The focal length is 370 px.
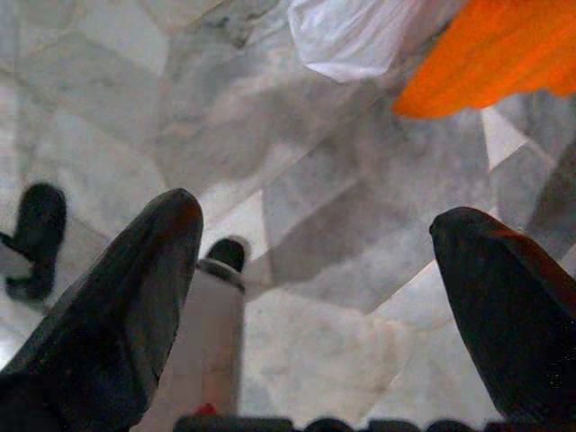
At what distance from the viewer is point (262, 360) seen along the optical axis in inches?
25.51

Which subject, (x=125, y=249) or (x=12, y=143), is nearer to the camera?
(x=125, y=249)

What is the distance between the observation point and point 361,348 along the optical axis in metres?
0.673

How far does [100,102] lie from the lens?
619 mm

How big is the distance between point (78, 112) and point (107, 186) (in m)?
0.134

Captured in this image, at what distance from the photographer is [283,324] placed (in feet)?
2.146

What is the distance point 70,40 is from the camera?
2.022ft

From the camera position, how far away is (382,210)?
2.212ft

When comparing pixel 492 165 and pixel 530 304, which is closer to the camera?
pixel 530 304

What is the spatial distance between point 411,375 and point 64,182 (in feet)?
2.335

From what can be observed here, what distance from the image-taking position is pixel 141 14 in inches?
24.87

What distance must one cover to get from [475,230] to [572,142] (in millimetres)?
838

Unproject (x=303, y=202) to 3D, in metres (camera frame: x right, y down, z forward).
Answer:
(0.029, -0.016, 0.659)

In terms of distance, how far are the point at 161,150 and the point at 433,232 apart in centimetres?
59.6

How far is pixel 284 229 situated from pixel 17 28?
560 millimetres

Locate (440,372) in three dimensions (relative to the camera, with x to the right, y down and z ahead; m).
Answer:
(0.292, 0.307, 0.693)

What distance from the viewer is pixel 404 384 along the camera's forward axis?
2.242 ft

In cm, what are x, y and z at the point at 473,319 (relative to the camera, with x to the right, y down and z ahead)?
(4.3, 2.5, 8.3)

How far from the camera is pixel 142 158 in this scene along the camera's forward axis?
625 mm

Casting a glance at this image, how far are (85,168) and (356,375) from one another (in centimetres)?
60.4

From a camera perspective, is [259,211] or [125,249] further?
[259,211]
